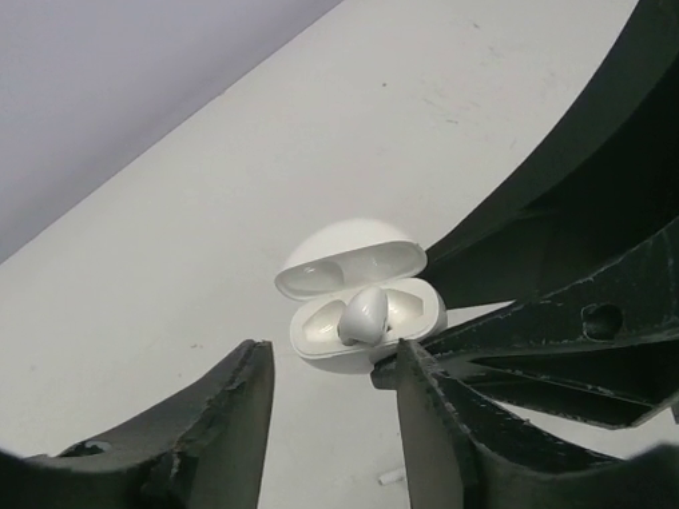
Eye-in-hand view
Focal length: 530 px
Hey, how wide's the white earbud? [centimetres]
1.3 centimetres
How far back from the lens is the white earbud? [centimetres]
14.9 centimetres
